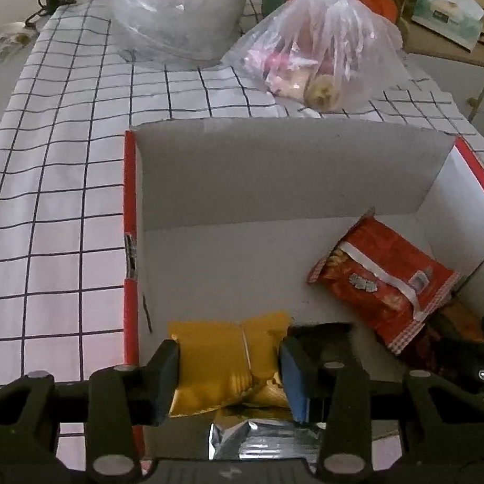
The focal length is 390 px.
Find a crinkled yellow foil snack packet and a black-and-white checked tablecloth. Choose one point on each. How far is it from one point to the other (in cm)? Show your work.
Crinkled yellow foil snack packet: at (226, 362), depth ≈ 13.5 cm
Black-and-white checked tablecloth: at (50, 178), depth ≈ 36.2 cm
Gap in the image plane ≈ 21.2 cm
Depth gap = 36.2 - 13.5 = 22.7 cm
Distance = sqrt(gap in the image plane^2 + depth gap^2) = sqrt(21.2^2 + 22.7^2) = 31.1 cm
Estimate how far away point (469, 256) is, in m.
0.295
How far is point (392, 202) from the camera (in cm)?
35.4
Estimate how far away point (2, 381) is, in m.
0.244
